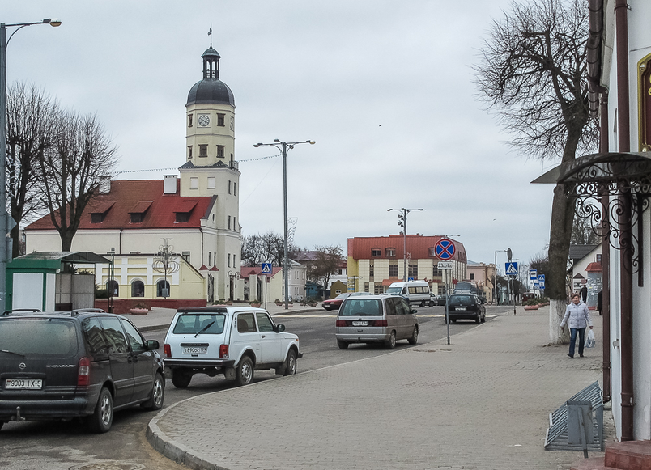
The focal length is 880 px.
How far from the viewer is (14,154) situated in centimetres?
4400

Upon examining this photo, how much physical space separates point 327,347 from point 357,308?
1950mm

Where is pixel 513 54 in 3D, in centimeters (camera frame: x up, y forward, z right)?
(509, 2480, 530)

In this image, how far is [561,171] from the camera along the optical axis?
319 inches

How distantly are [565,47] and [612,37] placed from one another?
14701mm

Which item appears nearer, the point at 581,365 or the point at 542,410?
the point at 542,410

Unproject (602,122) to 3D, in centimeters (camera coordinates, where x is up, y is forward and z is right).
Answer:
(173, 1354, 426)

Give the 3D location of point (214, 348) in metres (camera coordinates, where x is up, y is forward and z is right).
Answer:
(-2.19, 17.07, -2.15)

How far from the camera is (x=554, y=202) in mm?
26327

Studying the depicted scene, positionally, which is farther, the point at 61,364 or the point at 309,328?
the point at 309,328

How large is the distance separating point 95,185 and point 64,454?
138 ft

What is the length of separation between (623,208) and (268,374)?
510 inches

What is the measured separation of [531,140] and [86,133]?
30.7m

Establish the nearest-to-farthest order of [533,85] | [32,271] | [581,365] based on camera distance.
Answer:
[581,365], [533,85], [32,271]

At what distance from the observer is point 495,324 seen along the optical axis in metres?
43.9

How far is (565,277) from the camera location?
89.9 feet

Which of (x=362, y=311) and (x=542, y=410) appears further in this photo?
(x=362, y=311)

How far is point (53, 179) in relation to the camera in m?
49.4

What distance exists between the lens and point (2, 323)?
11.7 m

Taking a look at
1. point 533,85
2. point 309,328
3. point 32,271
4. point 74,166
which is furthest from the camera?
point 74,166

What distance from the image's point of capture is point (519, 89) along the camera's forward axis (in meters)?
25.3

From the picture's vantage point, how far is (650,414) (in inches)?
334

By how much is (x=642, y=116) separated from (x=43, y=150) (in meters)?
40.2
